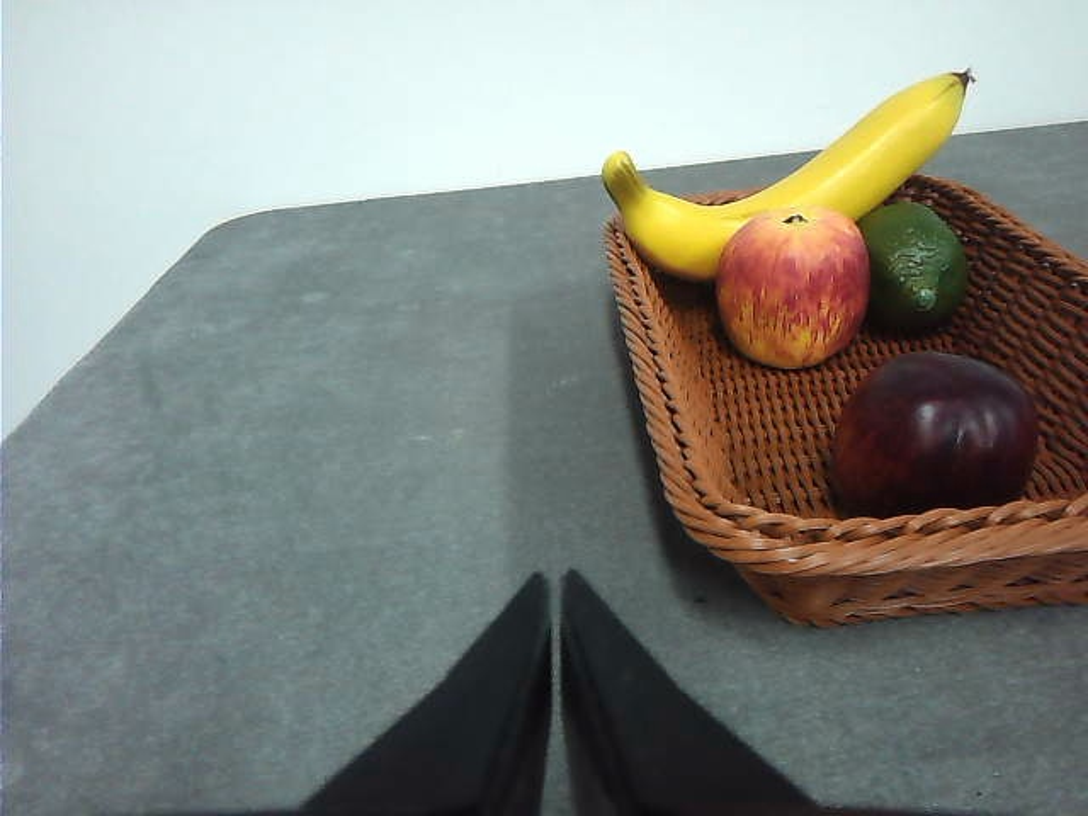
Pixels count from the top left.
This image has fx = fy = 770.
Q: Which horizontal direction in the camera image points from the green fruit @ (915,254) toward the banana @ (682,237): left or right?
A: Left
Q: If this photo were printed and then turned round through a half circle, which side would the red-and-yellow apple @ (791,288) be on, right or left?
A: Left
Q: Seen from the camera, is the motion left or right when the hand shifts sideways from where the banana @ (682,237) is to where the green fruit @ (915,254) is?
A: Right
